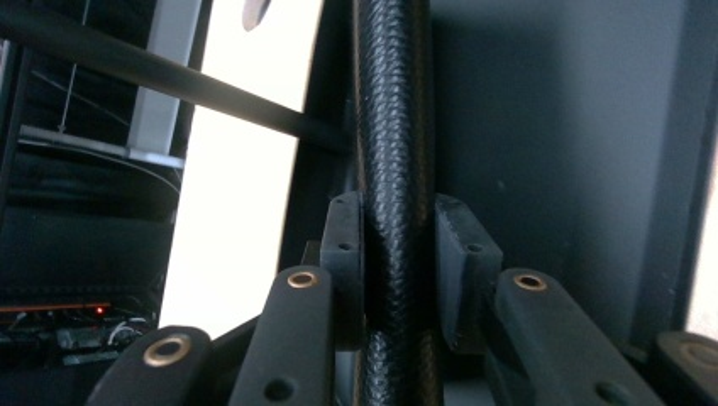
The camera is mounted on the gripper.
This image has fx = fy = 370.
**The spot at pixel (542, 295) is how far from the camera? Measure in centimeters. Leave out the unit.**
6.7

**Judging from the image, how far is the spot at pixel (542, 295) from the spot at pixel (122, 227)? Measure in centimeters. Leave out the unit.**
146.1

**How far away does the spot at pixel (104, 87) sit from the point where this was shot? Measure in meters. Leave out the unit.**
1.273

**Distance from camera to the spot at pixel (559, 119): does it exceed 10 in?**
No.

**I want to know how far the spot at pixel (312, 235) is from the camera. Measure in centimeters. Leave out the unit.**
19.0

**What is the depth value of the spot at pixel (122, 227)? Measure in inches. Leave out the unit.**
49.4

